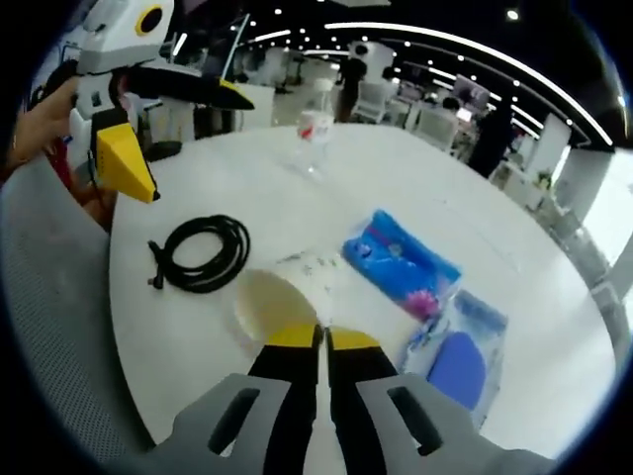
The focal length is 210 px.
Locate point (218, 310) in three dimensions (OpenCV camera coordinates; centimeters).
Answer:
(-9.5, 7.1, 16.8)

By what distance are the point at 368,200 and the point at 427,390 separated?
0.322 meters

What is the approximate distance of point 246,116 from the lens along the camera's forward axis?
1.688 meters

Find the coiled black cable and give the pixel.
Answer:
[199,252]

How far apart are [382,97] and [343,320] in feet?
9.630

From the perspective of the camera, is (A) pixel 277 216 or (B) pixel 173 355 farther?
(A) pixel 277 216

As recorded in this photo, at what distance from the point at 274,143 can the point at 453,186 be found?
0.501 meters

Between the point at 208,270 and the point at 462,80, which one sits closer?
the point at 208,270

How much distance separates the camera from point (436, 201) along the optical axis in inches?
15.92

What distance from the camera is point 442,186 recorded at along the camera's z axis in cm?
47.8

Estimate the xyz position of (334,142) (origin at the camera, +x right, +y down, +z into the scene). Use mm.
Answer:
(39, -252, 548)

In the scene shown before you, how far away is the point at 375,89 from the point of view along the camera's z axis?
226.4 cm

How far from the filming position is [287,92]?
3974mm

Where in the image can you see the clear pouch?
(463, 346)

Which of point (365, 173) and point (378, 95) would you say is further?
point (378, 95)

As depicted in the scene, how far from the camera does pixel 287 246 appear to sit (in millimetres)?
242

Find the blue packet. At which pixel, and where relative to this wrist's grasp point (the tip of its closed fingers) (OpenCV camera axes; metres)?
(399,262), offset (0.078, -0.022, 0.100)

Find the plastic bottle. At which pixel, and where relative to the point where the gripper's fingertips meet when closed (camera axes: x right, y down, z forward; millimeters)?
(315, 125), offset (-21, -237, 192)

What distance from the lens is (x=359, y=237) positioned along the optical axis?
0.804 ft

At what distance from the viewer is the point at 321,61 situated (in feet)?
11.175

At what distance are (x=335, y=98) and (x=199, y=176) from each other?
3971 millimetres

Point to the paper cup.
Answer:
(280,297)
